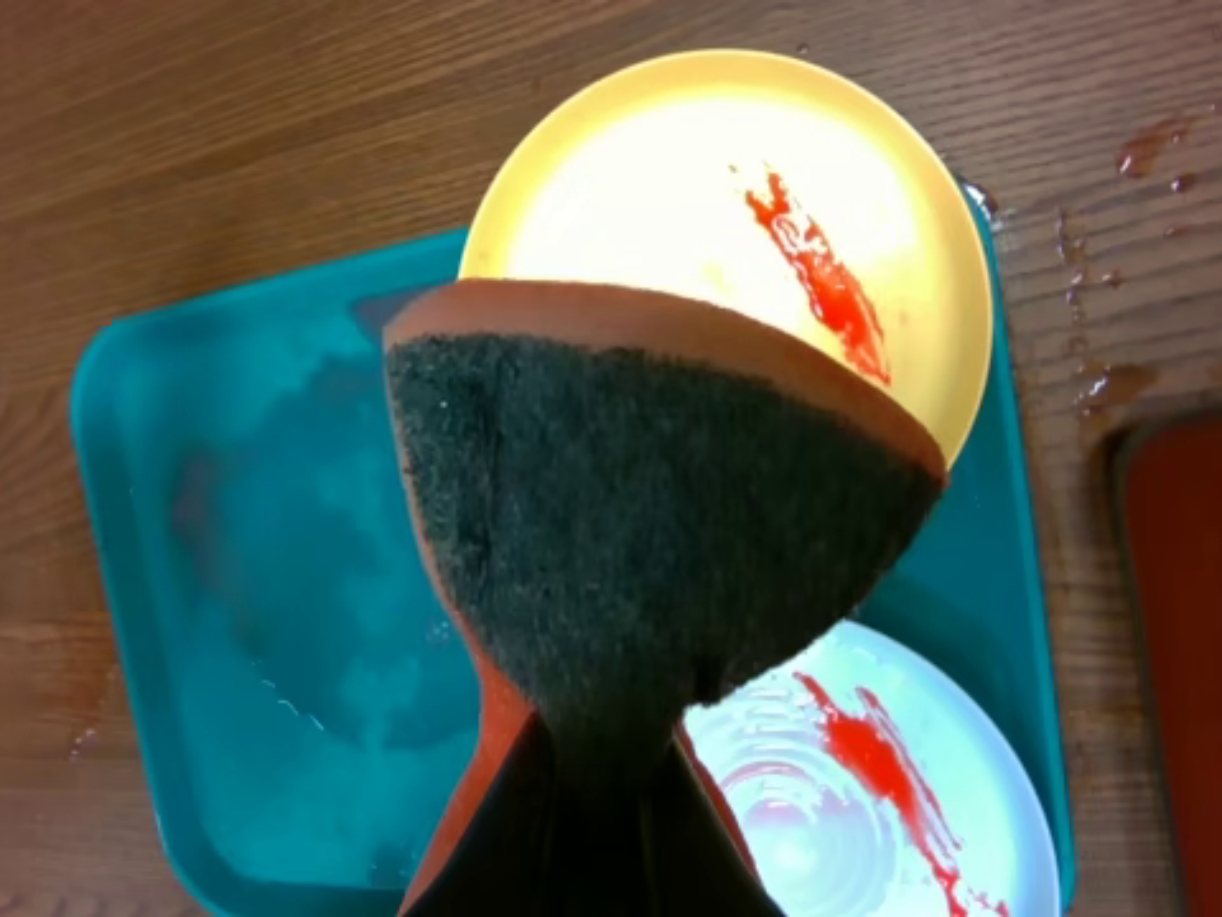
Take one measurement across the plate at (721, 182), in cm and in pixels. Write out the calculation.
Real size ≈ 16.7 cm
Edge pixels: (532, 130), (989, 305)
Size in the image = √((989 - 532)² + (305 - 130)²) = 489 px
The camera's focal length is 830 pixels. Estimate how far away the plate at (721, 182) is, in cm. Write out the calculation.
Distance = focal length · real size / size in the image = 830 · 16.7 / 489 = 28.3 cm
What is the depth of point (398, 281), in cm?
35.2
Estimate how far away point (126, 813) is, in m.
0.45
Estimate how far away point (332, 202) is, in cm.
36.4
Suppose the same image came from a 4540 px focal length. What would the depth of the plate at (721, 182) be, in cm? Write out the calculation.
Distance = focal length · real size / size in the image = 4540 · 16.7 / 489 = 155.0 cm
